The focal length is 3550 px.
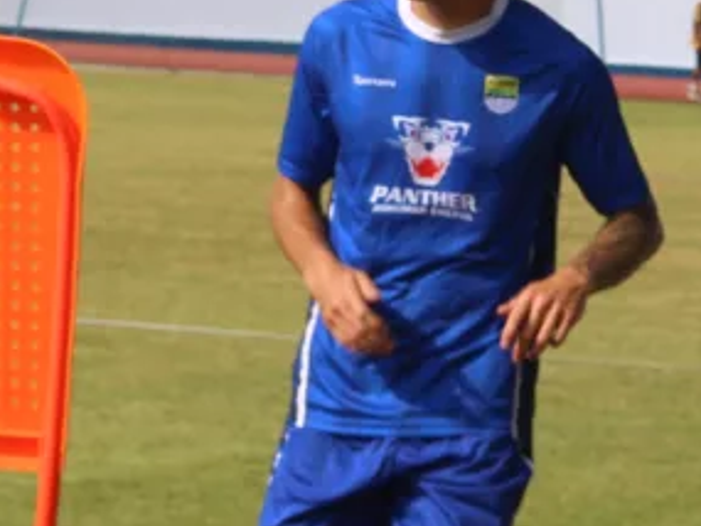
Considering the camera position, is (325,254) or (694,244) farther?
(694,244)

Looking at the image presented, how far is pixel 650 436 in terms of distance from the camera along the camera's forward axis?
13616 mm

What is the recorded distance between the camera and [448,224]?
633cm

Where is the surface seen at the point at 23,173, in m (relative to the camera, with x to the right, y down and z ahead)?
(-0.39, -0.11, 4.28)

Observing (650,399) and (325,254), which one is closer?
(325,254)

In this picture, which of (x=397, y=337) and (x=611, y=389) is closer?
(x=397, y=337)

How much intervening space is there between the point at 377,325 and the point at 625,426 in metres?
7.87

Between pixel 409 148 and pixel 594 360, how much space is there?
9.95 meters

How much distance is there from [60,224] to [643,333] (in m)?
13.4

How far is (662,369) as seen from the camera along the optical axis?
52.1 ft

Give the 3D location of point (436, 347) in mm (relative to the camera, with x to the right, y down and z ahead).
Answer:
(153, 151, 6321)

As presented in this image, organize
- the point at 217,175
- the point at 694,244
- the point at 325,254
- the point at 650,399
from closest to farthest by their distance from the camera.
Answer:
the point at 325,254
the point at 650,399
the point at 694,244
the point at 217,175

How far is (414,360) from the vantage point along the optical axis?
6.32 m

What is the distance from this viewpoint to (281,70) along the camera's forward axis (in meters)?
58.7

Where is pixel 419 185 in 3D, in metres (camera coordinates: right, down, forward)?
(0.12, -0.14, 6.33)

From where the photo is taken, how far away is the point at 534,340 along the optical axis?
6.11m

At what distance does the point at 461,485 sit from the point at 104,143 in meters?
26.0

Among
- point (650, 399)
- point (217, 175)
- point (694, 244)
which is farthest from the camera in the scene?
point (217, 175)

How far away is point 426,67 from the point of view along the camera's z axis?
6326 mm

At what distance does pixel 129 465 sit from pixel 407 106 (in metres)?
6.20

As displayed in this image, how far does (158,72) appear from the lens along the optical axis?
54256 mm

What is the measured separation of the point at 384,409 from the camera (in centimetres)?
632

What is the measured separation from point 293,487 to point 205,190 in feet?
65.7
